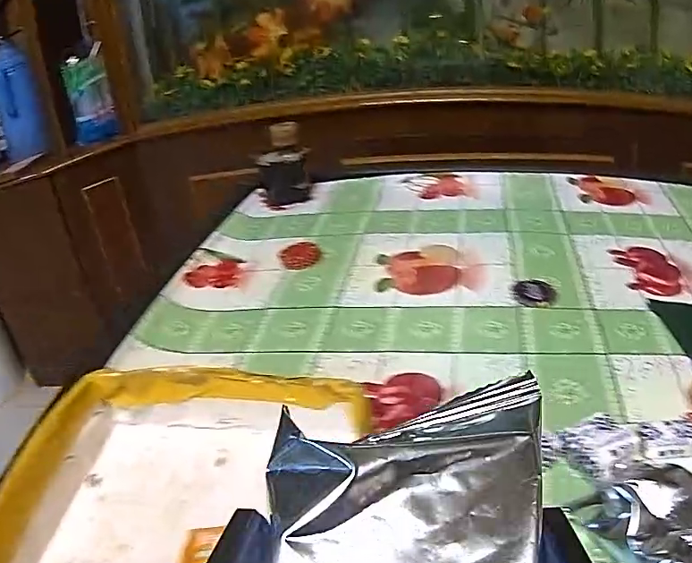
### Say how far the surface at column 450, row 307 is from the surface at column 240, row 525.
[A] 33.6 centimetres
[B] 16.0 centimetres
[A]

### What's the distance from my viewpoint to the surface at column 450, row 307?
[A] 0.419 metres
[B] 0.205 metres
[A]

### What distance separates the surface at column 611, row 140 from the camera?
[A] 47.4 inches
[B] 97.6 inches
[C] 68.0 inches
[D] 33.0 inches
[A]

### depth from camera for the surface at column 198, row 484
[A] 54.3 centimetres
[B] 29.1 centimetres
[B]

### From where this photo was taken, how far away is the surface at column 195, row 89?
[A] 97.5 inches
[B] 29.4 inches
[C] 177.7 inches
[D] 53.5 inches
[D]

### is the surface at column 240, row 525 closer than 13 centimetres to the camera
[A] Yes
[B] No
[A]

